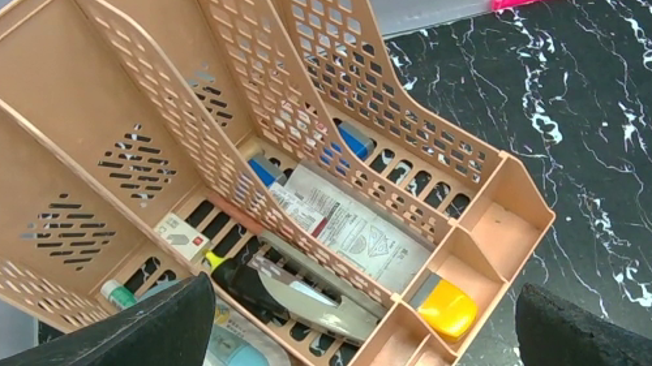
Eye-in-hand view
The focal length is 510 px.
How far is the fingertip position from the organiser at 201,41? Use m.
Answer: Roughly 0.354 m
